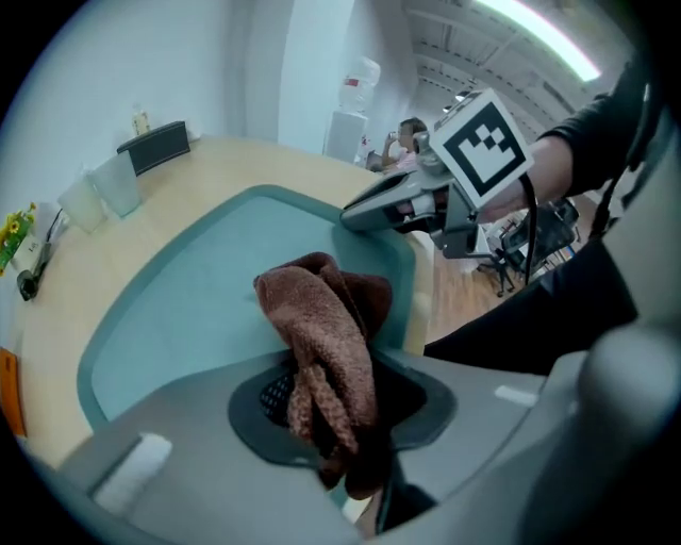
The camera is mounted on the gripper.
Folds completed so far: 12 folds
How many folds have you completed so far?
I have completed 12 folds so far.
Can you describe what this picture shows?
A gripper holds a brown cloth over a blue-green tray on a light wooden table, with another gripper bearing a black-and-white marker held by a person on the right.
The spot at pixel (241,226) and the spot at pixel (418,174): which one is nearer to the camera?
spot at pixel (418,174)
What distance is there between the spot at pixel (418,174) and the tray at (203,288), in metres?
0.228
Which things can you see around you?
I can see a tray, a brown cloth, two cups, a table, yellow flowers, a water dispenser and another gripper with a square marker.
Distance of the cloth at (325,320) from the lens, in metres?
0.084
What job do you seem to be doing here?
I seem to be handling a cloth over the table, perhaps to fold or move it.
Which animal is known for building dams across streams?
The beaver
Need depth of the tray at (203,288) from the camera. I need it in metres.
0.117
